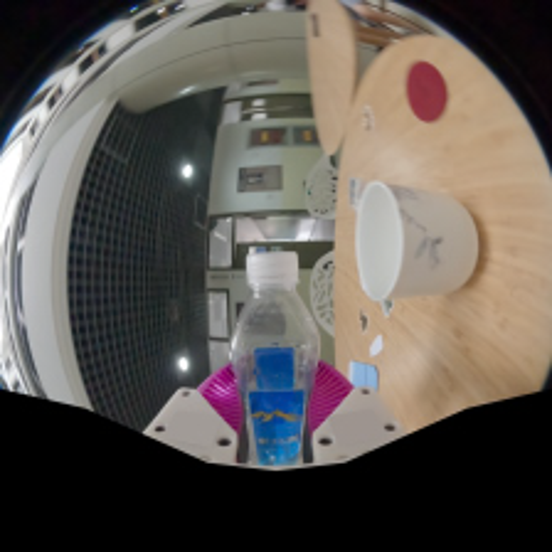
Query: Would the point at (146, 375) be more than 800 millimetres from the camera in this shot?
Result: Yes
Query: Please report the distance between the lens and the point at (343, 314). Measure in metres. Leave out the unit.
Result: 0.700
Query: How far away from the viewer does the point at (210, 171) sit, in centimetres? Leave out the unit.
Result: 415.9
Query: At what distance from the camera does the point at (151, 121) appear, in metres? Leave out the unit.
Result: 1.822
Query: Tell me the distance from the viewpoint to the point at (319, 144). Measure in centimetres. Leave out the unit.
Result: 427.7
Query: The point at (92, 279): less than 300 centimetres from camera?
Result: Yes
